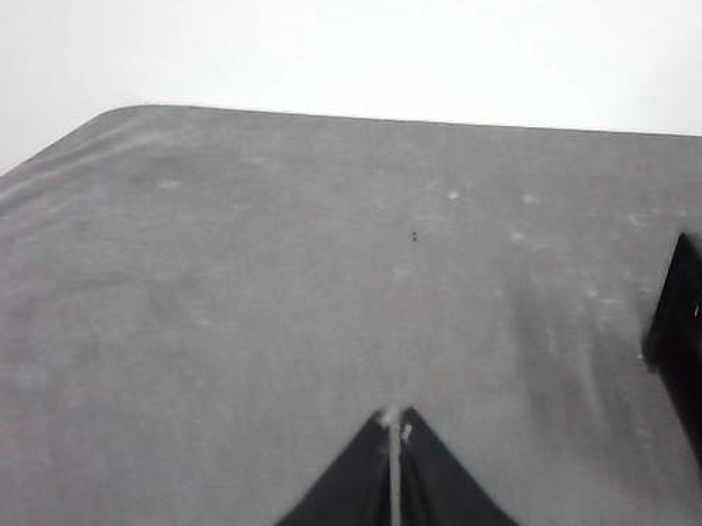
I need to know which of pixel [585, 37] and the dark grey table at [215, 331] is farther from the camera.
pixel [585, 37]
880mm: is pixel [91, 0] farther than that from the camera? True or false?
false
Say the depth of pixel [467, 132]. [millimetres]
691mm
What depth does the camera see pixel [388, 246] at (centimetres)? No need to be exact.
46cm
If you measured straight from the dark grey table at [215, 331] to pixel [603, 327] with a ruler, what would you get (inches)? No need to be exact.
9in
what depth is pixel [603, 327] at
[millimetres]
373mm
